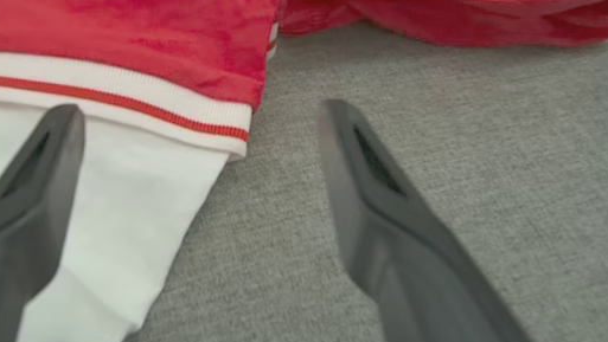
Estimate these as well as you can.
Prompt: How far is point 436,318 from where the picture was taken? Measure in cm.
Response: approx. 7.5 centimeters

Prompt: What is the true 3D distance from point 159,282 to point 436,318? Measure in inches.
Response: approx. 3.7 inches

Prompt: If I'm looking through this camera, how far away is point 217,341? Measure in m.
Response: approx. 0.155 meters

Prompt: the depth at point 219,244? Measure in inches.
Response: approx. 6.6 inches

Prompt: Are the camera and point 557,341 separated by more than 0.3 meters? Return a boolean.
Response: false

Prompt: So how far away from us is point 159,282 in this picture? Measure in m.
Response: approx. 0.152 meters

